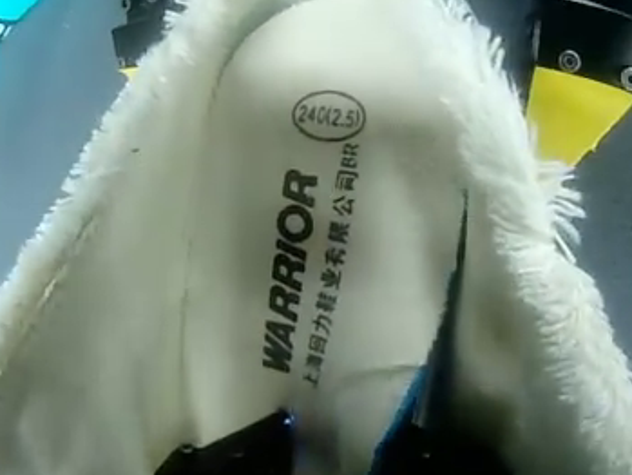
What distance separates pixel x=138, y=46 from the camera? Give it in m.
About 0.086m from the camera.
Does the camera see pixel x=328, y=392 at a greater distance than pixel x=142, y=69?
yes
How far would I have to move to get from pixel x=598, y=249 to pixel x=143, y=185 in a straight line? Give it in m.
~0.110m
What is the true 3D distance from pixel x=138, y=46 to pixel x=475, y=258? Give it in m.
Straight line: 0.098m.
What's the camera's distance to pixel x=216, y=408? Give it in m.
It's about 0.103m away.
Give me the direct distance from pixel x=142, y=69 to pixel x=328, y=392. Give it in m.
roughly 0.087m
